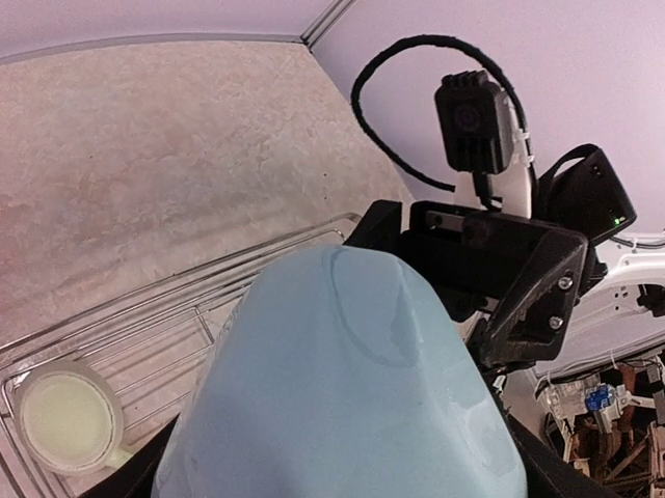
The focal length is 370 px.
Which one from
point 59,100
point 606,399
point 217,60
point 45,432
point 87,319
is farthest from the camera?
point 606,399

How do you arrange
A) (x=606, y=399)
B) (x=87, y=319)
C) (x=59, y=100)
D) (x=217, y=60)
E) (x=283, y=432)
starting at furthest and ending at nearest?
(x=606, y=399)
(x=217, y=60)
(x=59, y=100)
(x=87, y=319)
(x=283, y=432)

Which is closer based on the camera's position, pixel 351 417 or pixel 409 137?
pixel 351 417

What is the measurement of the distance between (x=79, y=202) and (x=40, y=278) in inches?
3.63

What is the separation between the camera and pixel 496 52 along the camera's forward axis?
0.588m

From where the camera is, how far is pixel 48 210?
29.0 cm

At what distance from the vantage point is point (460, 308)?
0.210 m

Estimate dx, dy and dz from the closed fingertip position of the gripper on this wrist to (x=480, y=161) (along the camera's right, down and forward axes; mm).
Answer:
(76, -97, 84)

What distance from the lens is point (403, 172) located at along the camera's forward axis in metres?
0.741

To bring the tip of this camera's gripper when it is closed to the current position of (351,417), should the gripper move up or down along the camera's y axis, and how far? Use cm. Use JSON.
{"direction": "up", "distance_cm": 1.9}

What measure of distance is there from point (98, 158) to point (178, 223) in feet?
0.406

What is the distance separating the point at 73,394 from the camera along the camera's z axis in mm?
155

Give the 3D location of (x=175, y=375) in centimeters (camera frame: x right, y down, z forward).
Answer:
(-15.2, 12.0, 31.7)

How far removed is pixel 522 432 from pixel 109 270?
0.359 m

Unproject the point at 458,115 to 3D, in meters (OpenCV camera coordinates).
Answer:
(0.064, -0.069, 0.172)

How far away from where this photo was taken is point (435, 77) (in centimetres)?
67.8

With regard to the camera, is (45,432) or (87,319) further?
(87,319)

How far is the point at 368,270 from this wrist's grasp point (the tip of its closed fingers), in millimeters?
48

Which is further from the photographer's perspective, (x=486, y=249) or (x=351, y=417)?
(x=486, y=249)

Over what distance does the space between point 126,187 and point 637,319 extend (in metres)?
0.953

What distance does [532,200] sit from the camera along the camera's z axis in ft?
0.644

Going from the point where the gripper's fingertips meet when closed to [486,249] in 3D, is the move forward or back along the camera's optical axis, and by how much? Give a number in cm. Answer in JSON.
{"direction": "forward", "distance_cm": 10.3}

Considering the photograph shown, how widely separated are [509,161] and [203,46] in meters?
0.559

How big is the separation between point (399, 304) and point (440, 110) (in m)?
0.127

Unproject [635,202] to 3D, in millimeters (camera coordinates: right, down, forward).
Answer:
(571, -89, 527)

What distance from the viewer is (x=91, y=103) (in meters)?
0.361

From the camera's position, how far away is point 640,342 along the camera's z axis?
0.601m
